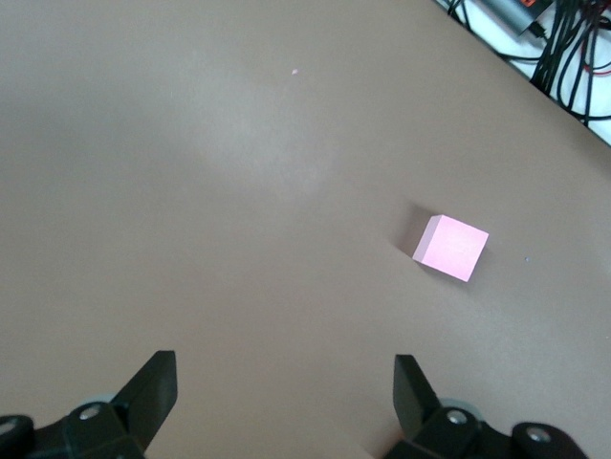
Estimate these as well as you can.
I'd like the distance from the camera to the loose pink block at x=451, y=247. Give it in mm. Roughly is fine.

437mm

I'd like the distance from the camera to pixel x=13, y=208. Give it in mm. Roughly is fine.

557mm

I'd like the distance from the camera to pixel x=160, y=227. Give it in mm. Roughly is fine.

535mm

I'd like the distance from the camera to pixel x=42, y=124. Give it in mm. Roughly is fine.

555mm

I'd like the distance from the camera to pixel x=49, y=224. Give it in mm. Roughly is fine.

551mm

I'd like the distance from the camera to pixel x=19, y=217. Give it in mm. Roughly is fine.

556mm

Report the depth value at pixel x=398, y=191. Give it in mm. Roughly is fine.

504mm

